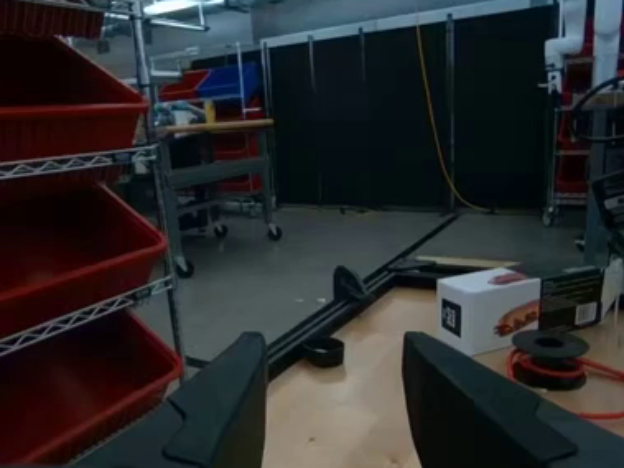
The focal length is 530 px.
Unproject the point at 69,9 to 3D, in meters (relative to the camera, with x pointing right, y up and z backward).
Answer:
(-0.523, 0.484, -1.154)

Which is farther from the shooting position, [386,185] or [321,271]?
[386,185]

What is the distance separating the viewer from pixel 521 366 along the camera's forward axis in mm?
507

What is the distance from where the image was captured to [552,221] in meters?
3.844

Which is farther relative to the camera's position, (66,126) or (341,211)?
(341,211)

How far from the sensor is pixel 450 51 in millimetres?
4343

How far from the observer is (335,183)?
16.221 ft

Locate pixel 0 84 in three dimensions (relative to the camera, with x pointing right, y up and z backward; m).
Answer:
(-0.740, 0.354, -1.255)

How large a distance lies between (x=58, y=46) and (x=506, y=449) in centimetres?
153.6

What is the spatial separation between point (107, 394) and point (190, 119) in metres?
2.608

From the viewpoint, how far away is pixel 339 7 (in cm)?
490.5

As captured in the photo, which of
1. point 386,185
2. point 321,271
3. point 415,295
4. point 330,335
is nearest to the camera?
point 330,335

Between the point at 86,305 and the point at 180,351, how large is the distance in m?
0.335

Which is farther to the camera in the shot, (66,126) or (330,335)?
(66,126)

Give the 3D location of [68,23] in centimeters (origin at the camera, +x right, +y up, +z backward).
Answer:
(-53.7, 46.2, -117.6)

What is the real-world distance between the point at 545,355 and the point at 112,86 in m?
1.148

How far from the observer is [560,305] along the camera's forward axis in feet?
1.957

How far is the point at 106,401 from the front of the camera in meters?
1.236

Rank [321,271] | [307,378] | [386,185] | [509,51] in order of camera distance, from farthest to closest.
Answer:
[386,185] > [509,51] > [321,271] > [307,378]

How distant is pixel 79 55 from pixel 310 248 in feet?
8.829

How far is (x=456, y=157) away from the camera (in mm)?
4441

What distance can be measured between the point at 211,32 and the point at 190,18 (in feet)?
0.910

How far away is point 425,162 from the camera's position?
455.8 cm
